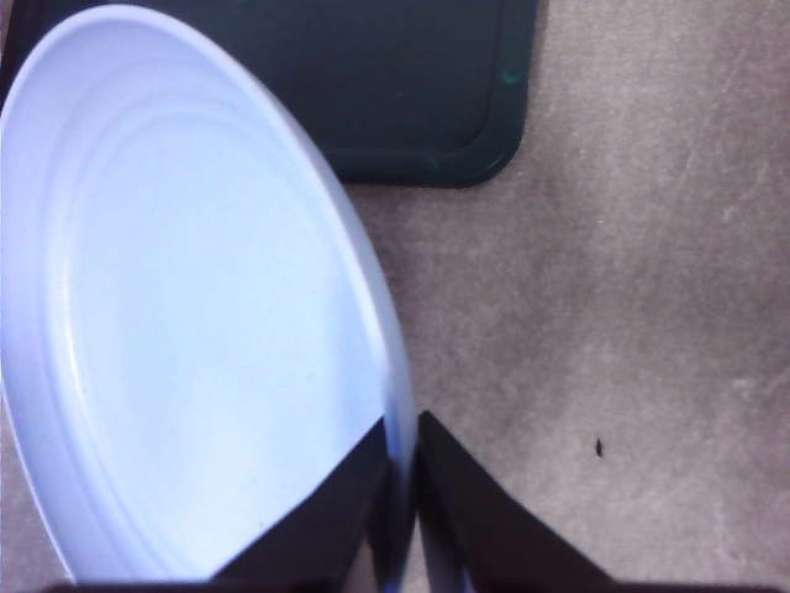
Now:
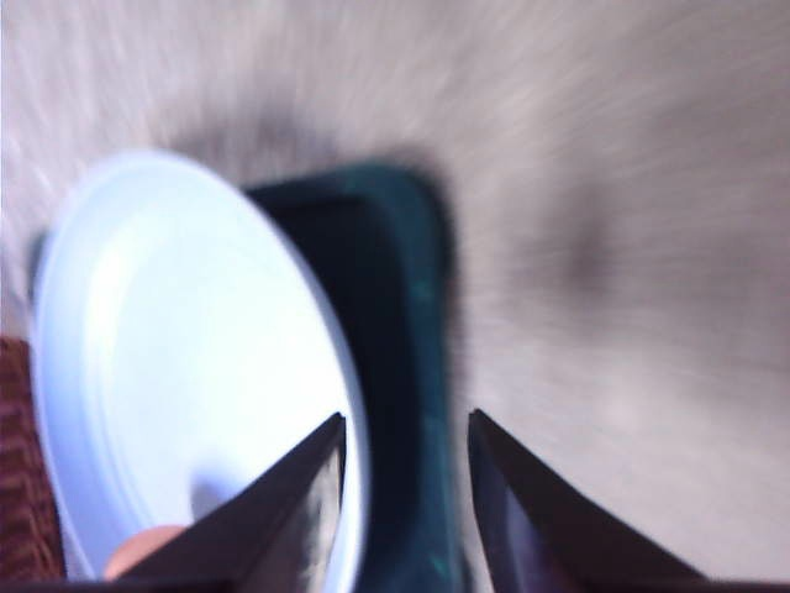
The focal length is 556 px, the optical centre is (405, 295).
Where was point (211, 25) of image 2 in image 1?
out of view
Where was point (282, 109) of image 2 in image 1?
out of view
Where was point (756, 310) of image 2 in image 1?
out of view
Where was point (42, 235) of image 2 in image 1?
out of view
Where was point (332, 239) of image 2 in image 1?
out of view
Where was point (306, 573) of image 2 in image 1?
on the gripper
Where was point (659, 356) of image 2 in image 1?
out of view
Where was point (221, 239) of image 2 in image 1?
out of view
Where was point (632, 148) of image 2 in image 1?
out of view
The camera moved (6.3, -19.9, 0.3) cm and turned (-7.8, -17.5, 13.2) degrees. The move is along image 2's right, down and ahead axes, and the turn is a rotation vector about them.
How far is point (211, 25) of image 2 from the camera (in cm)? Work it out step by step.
Match in image 1: out of view, so can't triangulate
Depth by eye ≈ 21.3 cm
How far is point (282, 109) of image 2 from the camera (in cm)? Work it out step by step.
Match in image 1: out of view, so can't triangulate
Depth by eye ≈ 19.7 cm
